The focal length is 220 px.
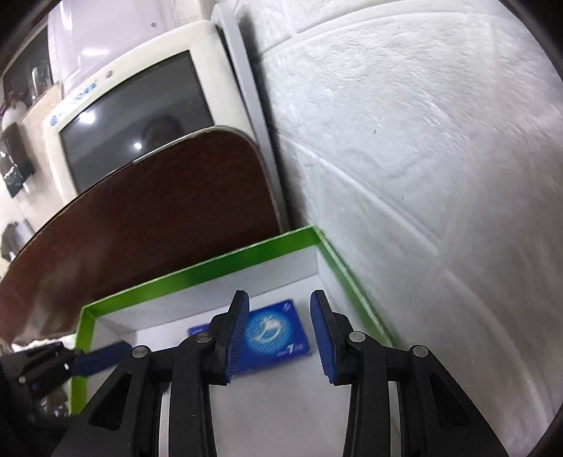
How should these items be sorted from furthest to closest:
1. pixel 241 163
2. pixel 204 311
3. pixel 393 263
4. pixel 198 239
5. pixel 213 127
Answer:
pixel 204 311 > pixel 198 239 > pixel 241 163 > pixel 213 127 > pixel 393 263

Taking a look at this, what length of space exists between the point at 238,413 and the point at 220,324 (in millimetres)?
121

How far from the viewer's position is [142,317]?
0.644 ft

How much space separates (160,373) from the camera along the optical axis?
59 millimetres

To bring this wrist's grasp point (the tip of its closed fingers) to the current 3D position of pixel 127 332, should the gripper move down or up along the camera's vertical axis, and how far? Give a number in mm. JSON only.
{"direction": "down", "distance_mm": 80}

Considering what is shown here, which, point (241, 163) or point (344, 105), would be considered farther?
point (241, 163)

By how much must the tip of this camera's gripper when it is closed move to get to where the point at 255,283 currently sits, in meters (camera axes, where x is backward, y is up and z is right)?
(-0.078, -0.006, -0.025)

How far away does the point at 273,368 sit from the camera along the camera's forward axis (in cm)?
16.4

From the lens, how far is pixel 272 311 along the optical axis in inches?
7.34

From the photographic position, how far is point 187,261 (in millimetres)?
185

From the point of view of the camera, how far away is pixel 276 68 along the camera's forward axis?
4.77 inches

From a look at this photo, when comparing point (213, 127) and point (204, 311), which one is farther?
point (204, 311)

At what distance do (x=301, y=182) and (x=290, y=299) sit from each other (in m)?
0.105

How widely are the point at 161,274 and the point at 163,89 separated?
17.4 cm

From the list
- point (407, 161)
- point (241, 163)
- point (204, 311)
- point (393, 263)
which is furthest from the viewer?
point (204, 311)

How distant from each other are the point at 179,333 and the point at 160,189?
0.502 feet

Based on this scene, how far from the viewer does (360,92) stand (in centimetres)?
6.5

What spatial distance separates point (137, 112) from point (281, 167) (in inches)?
6.15

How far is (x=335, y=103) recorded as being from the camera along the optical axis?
84 millimetres

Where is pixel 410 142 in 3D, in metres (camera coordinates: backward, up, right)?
(-0.055, 0.031, 0.042)

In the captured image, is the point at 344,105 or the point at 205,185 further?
the point at 205,185

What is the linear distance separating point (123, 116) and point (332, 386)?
0.977 ft

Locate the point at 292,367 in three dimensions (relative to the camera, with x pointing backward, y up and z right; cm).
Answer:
(-16.3, -10.9, 1.1)

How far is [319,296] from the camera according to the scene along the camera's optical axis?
0.107 metres

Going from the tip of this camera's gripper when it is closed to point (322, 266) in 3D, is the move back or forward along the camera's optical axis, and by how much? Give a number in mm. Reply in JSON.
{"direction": "forward", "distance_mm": 68}

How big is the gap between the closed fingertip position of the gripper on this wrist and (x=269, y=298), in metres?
0.091

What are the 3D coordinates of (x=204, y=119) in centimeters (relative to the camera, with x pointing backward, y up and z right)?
(-16.0, 10.6, -6.6)
